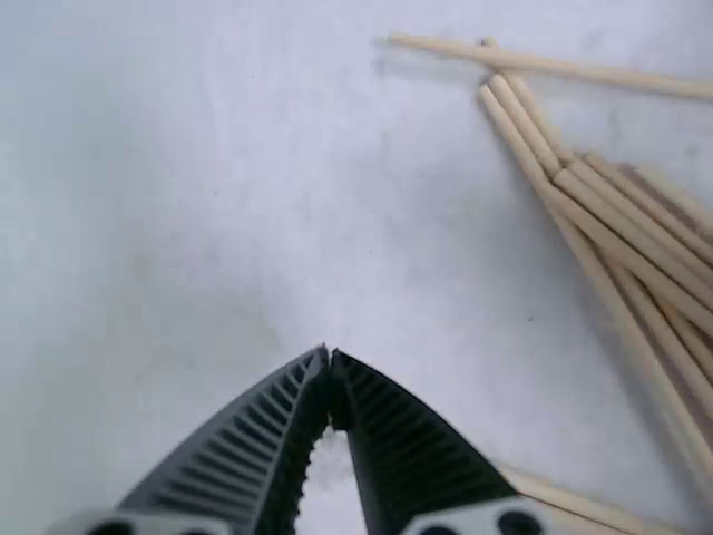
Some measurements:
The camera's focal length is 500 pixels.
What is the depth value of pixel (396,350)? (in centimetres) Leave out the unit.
18.2

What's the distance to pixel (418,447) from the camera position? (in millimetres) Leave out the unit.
94

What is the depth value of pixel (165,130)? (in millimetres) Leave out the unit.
210

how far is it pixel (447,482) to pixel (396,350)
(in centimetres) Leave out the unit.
9.7

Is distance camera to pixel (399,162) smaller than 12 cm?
no

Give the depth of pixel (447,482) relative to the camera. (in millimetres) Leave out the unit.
86

